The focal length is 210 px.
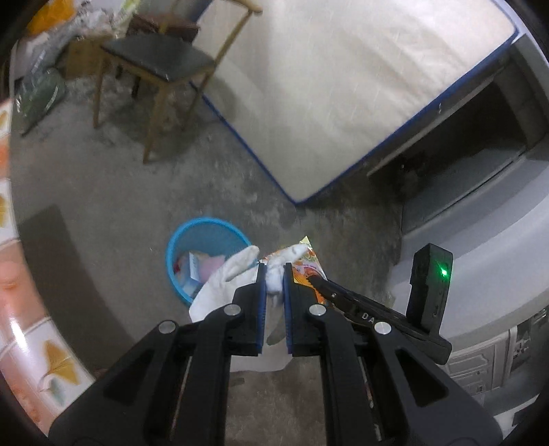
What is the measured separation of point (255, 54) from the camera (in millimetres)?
869

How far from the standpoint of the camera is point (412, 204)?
2.65 m

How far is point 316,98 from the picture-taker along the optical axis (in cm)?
85.4

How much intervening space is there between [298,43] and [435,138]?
3.93m

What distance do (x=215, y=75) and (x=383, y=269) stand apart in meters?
1.84

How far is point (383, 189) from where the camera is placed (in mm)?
2475

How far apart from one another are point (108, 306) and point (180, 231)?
356mm

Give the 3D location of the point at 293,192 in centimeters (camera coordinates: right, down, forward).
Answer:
(9.9, -13.9, 113.4)

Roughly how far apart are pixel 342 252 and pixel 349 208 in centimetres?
47.1

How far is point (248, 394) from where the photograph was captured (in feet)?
1.77

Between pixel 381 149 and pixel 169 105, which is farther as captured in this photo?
pixel 169 105

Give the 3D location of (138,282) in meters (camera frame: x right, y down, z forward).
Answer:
(-0.436, 0.204, 0.540)

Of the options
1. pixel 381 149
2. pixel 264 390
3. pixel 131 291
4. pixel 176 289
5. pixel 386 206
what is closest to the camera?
pixel 176 289

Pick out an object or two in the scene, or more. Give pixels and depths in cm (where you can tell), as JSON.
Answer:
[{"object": "white glove", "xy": [226, 274]}, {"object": "mattress", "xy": [343, 86], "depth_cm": 77.6}, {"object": "blue mesh bin", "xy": [206, 221]}, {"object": "tiled tablecloth", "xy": [21, 309]}, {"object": "snack bag", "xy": [311, 264], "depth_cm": 24.6}, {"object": "wooden chair", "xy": [161, 65], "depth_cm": 44.6}]

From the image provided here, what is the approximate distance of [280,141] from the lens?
3.394 feet

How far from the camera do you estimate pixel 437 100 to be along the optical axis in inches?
23.32

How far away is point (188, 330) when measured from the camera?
69mm

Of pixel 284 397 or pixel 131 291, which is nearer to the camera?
pixel 131 291
